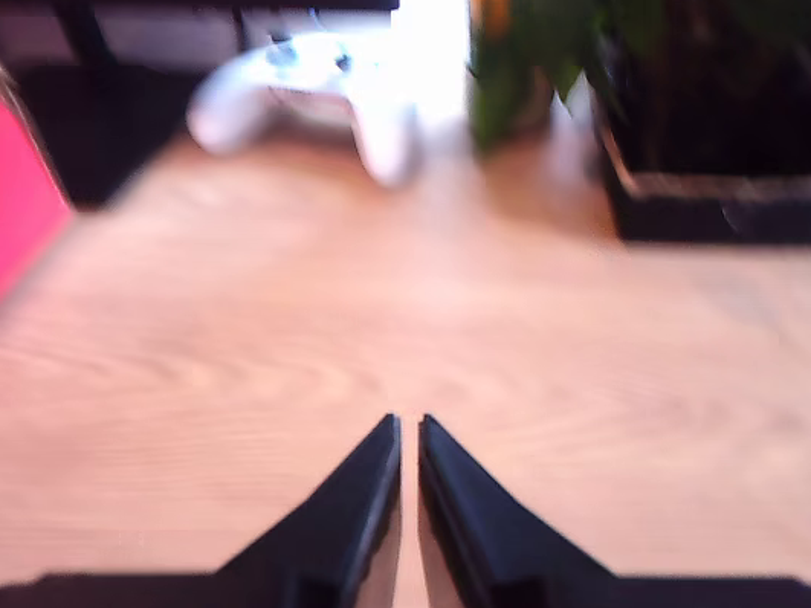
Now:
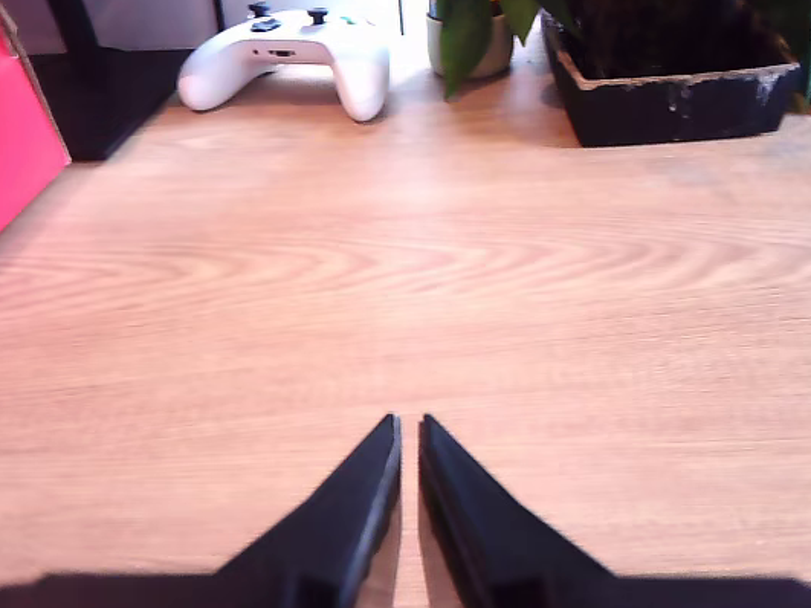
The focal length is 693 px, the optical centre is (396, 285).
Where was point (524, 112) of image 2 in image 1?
[562, 186]
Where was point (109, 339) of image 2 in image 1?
[91, 465]
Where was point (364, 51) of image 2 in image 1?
[390, 110]
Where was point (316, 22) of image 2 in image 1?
[342, 69]
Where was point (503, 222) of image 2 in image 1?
[526, 346]
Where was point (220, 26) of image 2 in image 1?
[242, 46]
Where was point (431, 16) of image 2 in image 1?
[469, 67]
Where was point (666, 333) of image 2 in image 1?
[696, 533]
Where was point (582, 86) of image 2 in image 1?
[627, 184]
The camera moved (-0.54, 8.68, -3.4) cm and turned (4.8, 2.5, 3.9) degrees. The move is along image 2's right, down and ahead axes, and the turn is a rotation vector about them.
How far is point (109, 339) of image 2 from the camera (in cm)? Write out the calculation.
Match in image 1: (91, 465)
Lens distortion: small
Without the rotation = (91, 465) rotated by (-4.8, -2.5, -3.9) degrees = (61, 556)
Parallax in y = 556 - 339 = 217 px
Pixels from centre = 556 - 285 = 271 px
Depth = (focal length · move down - pixels from centre · move ahead) / parallax = (693 · 8.68 - 271 · (-3.4)) / 217 = (6015.24 - (-921.4)) / 217 = 6936.64 / 217 = 32.0 cm
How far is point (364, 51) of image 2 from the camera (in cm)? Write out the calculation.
Match in image 1: (390, 110)
Lens distortion: small
Without the rotation = (390, 110) rotated by (-4.8, -2.5, -3.9) degrees = (350, 172)
Parallax in y = 172 - 51 = 121 px
Pixels from centre = 172 - 285 = -113 px
Depth = (focal length · move down - pixels from centre · move ahead) / parallax = (693 · 8.68 - (-113) · (-3.4)) / 121 = (6015.24 - 384.2) / 121 = 5631.04 / 121 = 46.5 cm
